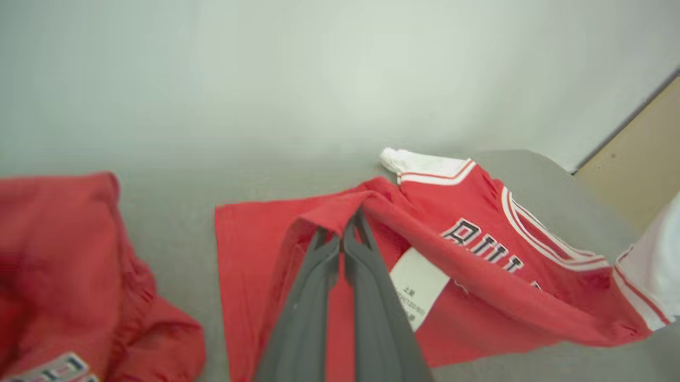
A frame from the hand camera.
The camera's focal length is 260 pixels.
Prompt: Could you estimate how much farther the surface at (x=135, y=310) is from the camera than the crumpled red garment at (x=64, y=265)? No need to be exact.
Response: Roughly 27 millimeters.

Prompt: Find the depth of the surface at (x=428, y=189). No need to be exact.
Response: The depth is 330 millimeters.

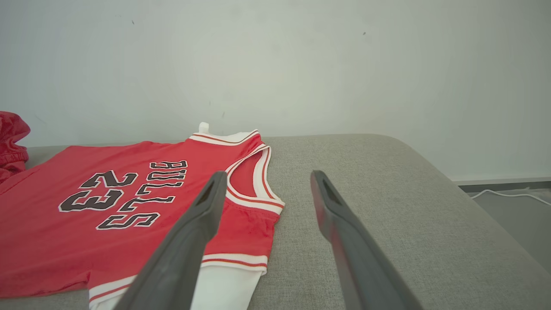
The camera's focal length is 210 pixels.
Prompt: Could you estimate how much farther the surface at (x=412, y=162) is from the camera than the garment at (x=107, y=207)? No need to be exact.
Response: Roughly 112 millimeters.

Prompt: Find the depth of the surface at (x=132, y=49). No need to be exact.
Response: The depth is 518 millimeters.

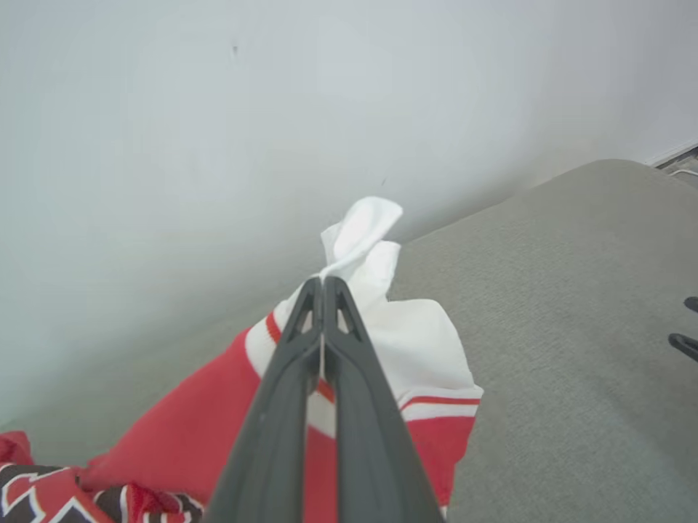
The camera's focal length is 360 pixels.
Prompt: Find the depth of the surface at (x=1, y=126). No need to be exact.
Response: The depth is 276 millimeters.

